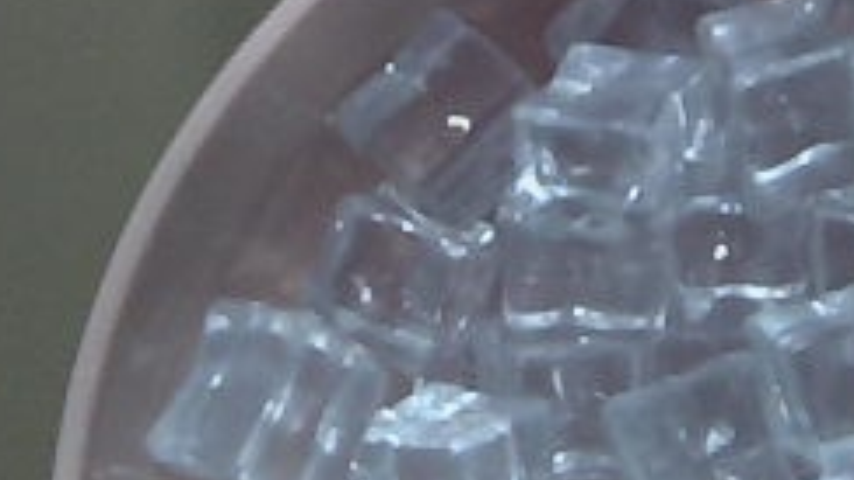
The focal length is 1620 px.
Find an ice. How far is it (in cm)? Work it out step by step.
Location: (267, 415)
Endpoints: (192, 372), (357, 439)
Size in the image = sqrt((357 - 192)^2 + (439 - 372)^2) = 178 px
Physical size: about 2.6 cm
Depth = focal length * physical size / size in the image = 1620 * 2.6 / 178 = 23.7 cm
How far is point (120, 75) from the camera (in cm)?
30.6
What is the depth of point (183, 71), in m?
0.304
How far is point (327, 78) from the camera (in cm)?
22.8
